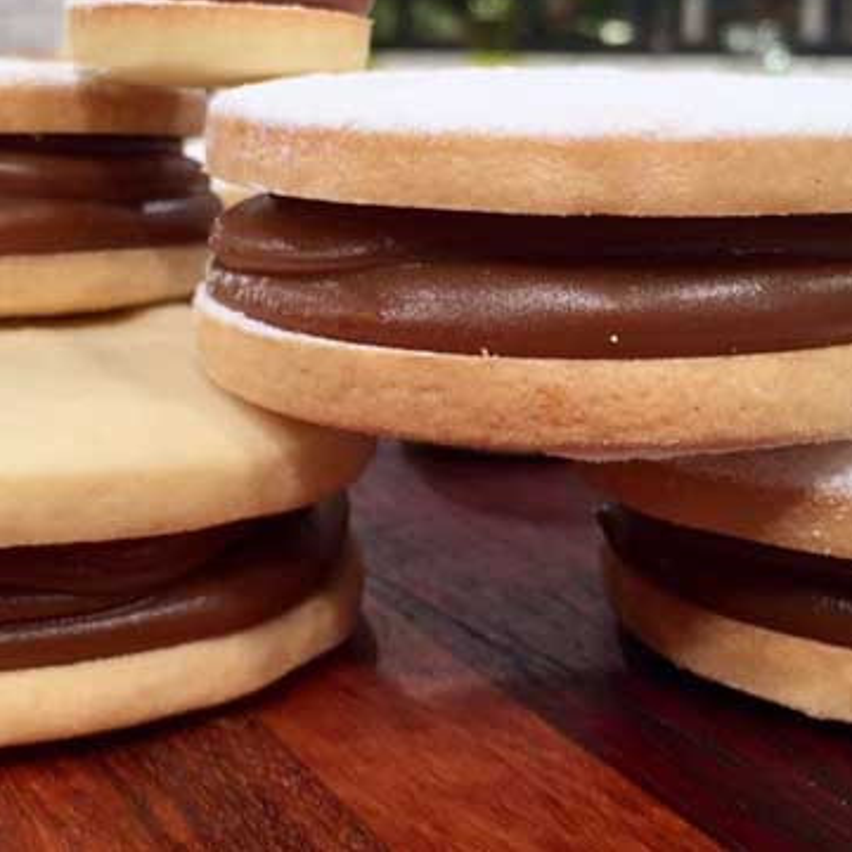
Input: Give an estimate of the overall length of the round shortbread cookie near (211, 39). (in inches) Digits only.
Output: 1.6
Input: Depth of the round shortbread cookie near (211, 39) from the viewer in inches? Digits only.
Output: 12.2
